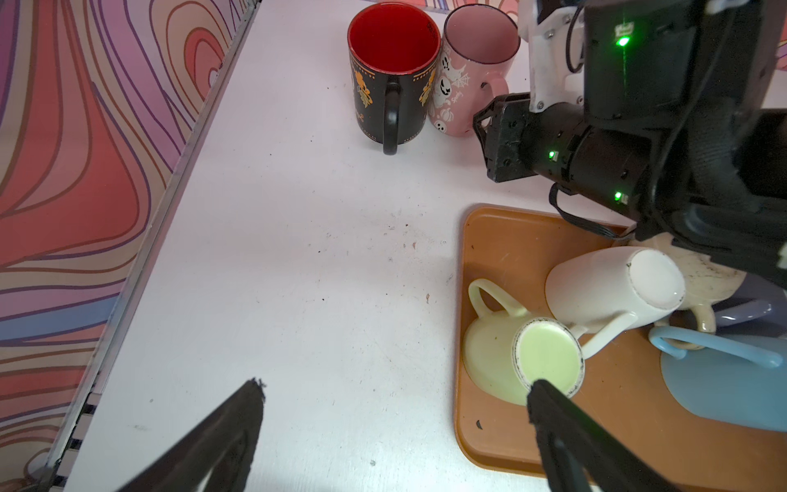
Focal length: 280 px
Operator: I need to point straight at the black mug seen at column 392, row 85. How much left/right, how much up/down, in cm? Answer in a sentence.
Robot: The offset is 0.2 centimetres to the left and 9.5 centimetres up.
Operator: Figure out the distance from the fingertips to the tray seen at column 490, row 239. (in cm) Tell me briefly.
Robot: 29.0 centimetres.
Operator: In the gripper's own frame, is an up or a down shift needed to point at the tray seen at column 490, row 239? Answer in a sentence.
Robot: In the gripper's own frame, pointing straight at the tray seen at column 490, row 239 requires the gripper to move down.
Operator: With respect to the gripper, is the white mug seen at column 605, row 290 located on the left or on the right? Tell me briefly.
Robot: Right, no doubt.
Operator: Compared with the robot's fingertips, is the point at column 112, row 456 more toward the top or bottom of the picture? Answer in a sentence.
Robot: The point at column 112, row 456 is nearer the bottom of the picture than the robot's fingertips.
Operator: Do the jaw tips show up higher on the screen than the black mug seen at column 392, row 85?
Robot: No.
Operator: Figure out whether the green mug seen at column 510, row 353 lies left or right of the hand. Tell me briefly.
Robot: From what I can see, right.
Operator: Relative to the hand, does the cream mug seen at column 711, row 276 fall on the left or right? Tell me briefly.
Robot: Easy: right.
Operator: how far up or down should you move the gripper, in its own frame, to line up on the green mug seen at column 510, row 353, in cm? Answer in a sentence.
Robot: The TCP, moving up or down in the end effector's frame to center on the green mug seen at column 510, row 353, needs to go 8.3 centimetres down.
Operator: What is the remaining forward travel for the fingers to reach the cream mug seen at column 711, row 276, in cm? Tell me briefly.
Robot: Roughly 15.9 centimetres.
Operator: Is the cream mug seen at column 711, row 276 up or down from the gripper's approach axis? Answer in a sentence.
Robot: In the gripper frame, the vertical direction toward the cream mug seen at column 711, row 276 is down.
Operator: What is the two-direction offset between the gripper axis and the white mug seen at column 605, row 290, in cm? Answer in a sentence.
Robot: The in-plane displacement from the gripper axis to the white mug seen at column 605, row 290 amounts to 19.8 centimetres to the right and 6.7 centimetres down.
